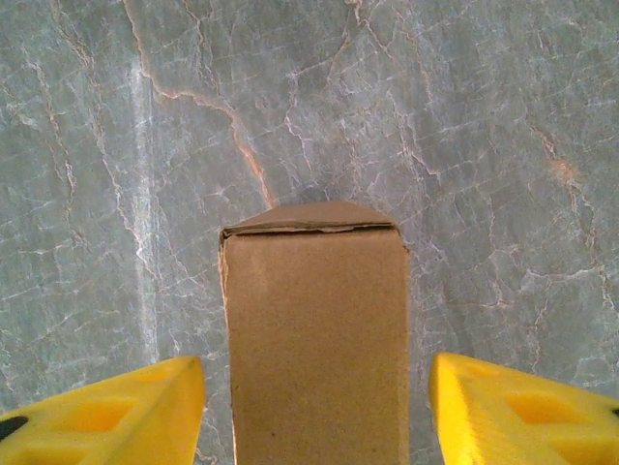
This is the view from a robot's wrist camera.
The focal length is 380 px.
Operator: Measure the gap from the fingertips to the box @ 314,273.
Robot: Roughly 1.1 inches.
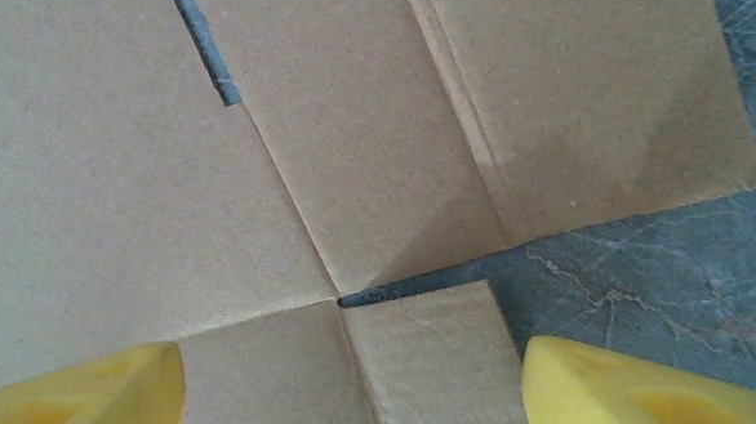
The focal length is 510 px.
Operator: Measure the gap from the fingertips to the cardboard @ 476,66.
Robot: Roughly 2.3 inches.
